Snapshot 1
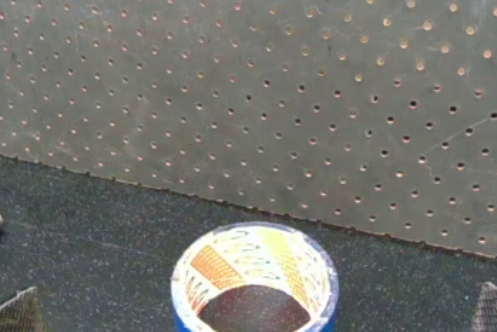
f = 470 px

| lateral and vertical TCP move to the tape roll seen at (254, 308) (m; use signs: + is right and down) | -0.006, +0.151 |
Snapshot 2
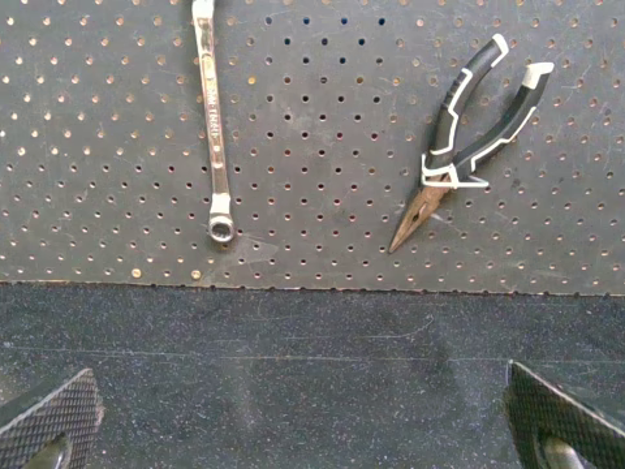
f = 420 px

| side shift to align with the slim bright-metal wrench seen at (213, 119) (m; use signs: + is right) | -0.072 |
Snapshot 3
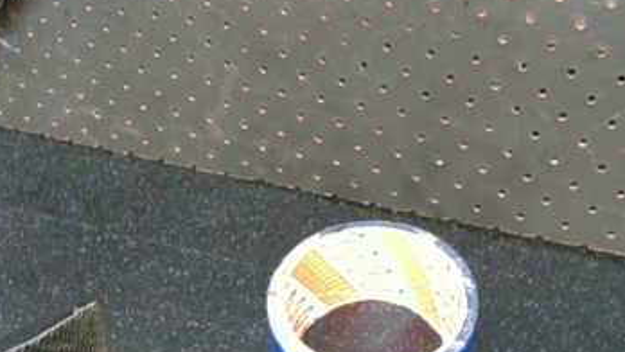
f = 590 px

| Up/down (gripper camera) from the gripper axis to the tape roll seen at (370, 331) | down |
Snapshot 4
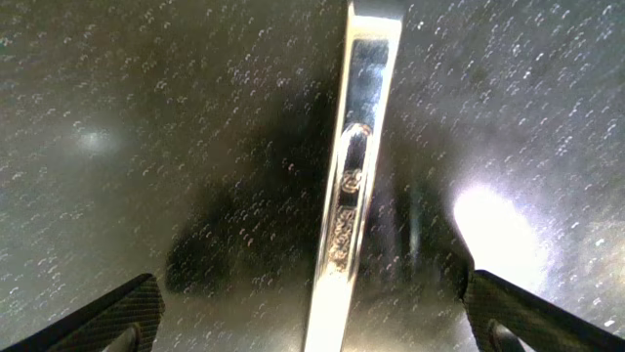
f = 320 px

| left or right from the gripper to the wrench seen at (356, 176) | right |
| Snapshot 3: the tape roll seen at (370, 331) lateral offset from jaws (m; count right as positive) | -0.007 |
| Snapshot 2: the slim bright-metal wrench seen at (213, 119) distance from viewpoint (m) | 0.302 |
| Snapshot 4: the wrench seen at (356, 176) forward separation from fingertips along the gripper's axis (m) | 0.015 |
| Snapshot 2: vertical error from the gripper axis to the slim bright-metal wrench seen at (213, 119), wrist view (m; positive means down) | -0.014 |
